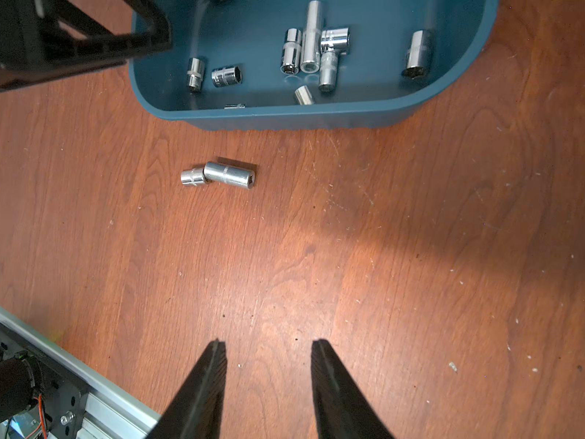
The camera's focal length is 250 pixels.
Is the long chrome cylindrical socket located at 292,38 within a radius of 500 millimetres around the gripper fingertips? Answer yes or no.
yes
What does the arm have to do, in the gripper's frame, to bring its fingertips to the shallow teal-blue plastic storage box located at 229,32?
left 46 millimetres, up 131 millimetres, forward 230 millimetres
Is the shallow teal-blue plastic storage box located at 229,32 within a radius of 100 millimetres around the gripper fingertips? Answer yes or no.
no
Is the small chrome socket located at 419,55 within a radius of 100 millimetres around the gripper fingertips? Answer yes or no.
no
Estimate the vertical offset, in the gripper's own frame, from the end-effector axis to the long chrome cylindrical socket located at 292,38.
up 121 millimetres
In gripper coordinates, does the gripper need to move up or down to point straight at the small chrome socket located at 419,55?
up
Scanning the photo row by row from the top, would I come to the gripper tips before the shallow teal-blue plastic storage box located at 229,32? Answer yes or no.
no
